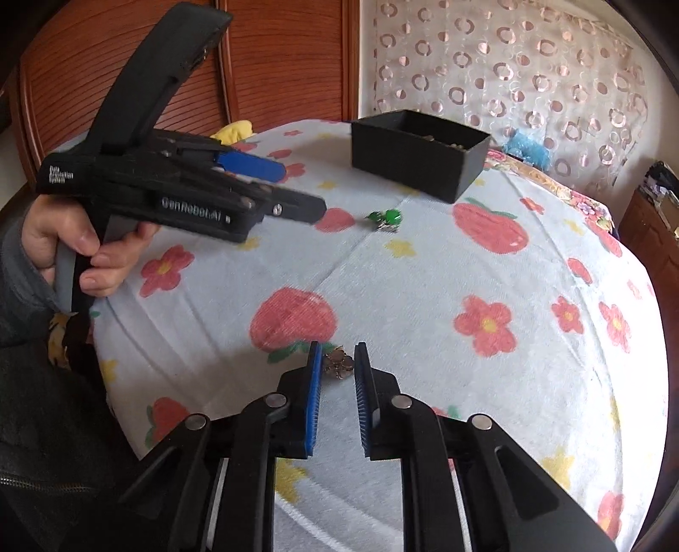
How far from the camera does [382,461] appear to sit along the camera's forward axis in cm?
9.7

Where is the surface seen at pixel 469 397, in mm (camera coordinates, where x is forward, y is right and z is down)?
(113, 68, 57)

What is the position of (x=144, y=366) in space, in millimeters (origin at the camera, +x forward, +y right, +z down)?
(124, -121, 50)

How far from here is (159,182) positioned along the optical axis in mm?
80

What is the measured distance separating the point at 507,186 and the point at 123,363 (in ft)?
1.389

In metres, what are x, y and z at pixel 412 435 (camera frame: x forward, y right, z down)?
(0.063, 0.021, 0.042)

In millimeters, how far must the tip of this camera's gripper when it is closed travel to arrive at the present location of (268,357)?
39

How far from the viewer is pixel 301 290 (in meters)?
0.162

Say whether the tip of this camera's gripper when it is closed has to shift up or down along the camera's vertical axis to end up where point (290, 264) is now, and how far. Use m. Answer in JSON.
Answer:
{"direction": "up", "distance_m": 0.051}

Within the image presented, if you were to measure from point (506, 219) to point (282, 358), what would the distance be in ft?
0.780

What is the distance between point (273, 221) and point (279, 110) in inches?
39.03

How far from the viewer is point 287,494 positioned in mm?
86

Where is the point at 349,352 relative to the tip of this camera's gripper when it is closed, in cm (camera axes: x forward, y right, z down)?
(0.5, 0.5, -0.2)

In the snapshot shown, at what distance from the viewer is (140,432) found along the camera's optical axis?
97 mm

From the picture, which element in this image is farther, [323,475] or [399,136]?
[399,136]

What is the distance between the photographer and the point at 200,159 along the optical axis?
0.154m

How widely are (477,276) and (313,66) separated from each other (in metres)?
1.246

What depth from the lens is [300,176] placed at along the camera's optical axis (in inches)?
10.57

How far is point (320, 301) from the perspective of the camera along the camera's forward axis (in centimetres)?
15.7

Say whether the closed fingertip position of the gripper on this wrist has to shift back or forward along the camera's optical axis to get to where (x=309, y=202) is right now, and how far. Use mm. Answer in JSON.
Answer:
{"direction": "forward", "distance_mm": 22}

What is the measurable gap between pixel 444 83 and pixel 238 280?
7.238 ft

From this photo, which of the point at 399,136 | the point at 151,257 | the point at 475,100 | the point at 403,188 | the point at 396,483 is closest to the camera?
the point at 396,483

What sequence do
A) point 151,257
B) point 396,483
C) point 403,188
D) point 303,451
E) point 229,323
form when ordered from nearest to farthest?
point 303,451 < point 396,483 < point 229,323 < point 151,257 < point 403,188

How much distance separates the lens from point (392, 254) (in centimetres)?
18.2

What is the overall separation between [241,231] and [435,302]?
0.384ft

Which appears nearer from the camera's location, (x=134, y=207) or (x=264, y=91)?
(x=134, y=207)

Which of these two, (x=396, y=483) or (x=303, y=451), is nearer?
(x=303, y=451)
